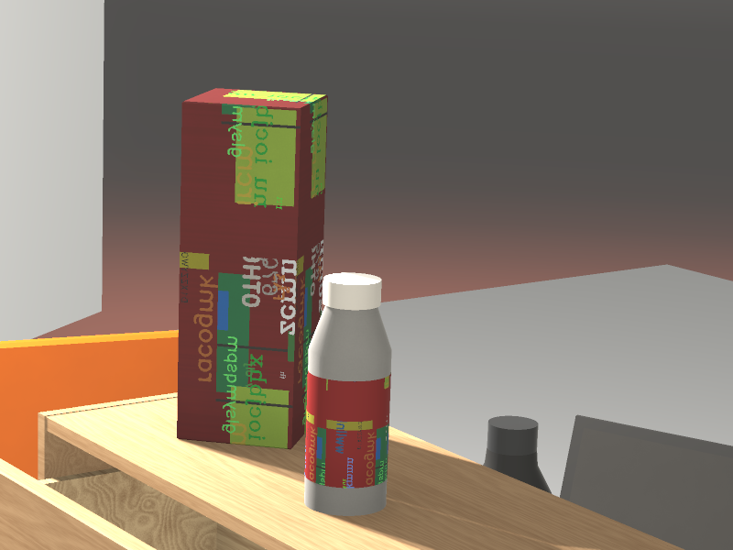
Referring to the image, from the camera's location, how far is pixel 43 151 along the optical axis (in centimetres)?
613.5

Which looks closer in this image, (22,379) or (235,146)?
(235,146)

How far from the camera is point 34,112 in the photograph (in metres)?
6.063

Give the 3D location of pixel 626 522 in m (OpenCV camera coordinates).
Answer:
(0.200, 0.190, 1.621)

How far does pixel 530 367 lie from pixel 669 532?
4.466 m

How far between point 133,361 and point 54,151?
11.677 ft

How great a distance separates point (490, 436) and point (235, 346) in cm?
17.0

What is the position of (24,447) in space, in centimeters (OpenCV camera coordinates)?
(-43.6, 22.0, 268.6)

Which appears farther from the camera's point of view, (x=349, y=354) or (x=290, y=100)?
(x=290, y=100)

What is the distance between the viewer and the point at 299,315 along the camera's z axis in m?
1.191

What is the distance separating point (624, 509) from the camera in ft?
5.328

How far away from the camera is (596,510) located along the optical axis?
1636 millimetres

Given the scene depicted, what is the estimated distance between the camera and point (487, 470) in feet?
3.846

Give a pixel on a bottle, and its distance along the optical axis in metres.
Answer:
(348, 400), 1.074 metres

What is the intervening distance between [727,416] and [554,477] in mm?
781

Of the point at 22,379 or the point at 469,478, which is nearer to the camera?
the point at 469,478

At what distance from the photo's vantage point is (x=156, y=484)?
3.756 ft

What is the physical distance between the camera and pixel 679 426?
5500 millimetres
